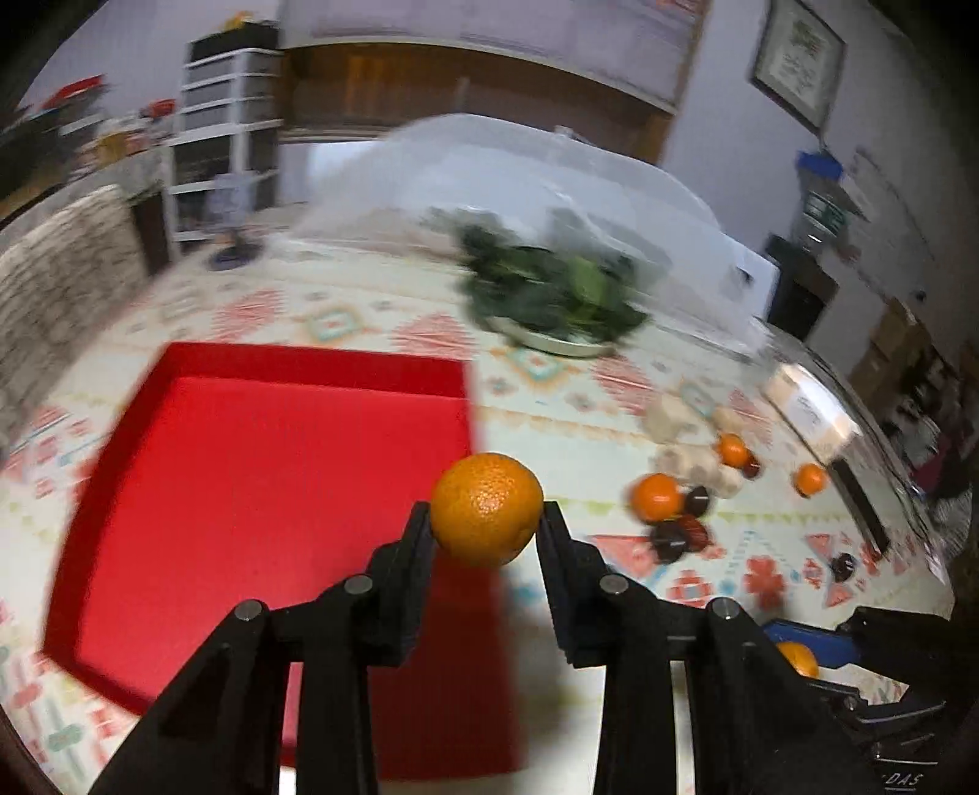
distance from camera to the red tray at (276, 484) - 19.0cm.
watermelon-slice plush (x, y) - Not found.
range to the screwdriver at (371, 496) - Not in view.
